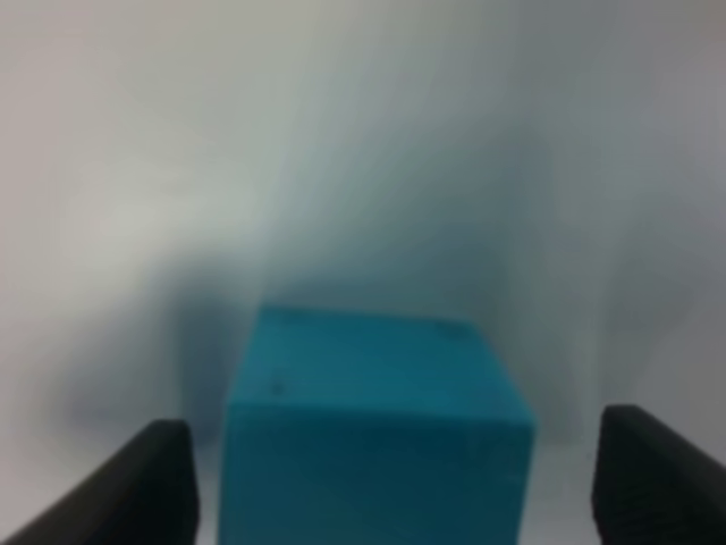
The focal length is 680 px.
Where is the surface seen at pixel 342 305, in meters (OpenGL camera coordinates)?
(-0.003, -0.005, -0.122)

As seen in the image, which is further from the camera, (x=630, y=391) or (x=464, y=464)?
(x=630, y=391)

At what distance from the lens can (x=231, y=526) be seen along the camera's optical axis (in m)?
0.091

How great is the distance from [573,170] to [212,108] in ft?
0.203

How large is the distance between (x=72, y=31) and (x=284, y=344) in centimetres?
6.0

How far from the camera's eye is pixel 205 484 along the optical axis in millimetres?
127

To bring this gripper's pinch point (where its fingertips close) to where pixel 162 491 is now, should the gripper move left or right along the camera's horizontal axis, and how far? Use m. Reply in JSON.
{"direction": "left", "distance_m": 0.036}

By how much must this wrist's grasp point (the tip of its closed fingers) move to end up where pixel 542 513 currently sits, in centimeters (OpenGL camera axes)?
(3.0, -1.4, -1.1)

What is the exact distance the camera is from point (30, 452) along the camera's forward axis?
12.3 cm

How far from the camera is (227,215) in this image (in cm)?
11.7

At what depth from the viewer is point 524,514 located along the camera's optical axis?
13.1 centimetres

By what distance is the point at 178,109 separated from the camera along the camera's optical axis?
11.3 centimetres

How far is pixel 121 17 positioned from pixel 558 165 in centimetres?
7.6

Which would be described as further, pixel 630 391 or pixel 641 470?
pixel 630 391

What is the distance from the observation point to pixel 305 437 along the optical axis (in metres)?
0.090

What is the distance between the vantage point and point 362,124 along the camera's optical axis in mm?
115

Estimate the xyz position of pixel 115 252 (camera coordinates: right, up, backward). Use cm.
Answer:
(-4.2, 0.4, -11.7)

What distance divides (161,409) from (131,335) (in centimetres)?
1.5

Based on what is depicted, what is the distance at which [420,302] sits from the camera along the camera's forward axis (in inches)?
4.82

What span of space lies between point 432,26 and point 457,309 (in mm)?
48

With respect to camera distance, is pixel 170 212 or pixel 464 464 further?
pixel 170 212

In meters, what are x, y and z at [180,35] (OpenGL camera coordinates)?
(-0.029, 0.039, -0.111)

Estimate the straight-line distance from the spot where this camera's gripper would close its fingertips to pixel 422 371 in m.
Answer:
0.023

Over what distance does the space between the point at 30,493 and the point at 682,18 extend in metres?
0.140
